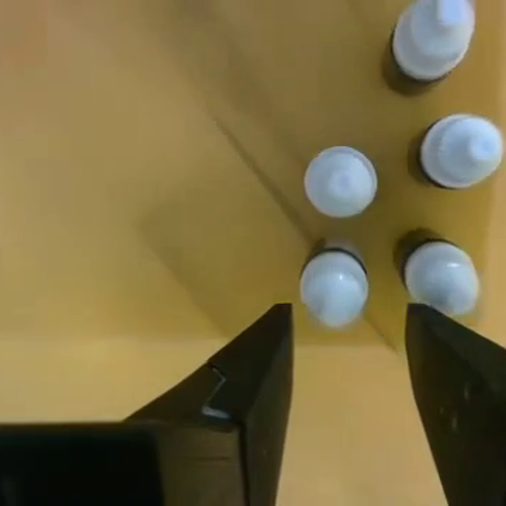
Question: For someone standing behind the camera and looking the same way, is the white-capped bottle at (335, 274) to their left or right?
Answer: Right

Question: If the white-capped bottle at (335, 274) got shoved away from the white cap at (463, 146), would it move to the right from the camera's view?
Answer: No

